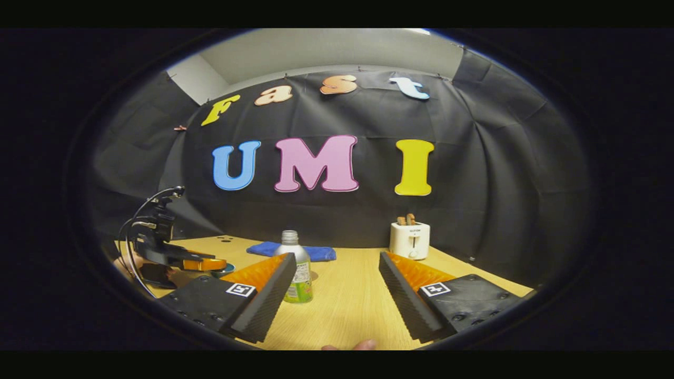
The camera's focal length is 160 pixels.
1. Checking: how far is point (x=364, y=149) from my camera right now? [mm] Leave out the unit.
632
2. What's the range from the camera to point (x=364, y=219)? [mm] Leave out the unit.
654
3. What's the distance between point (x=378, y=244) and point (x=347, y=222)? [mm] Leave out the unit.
175
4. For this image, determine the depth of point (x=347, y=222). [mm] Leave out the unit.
662
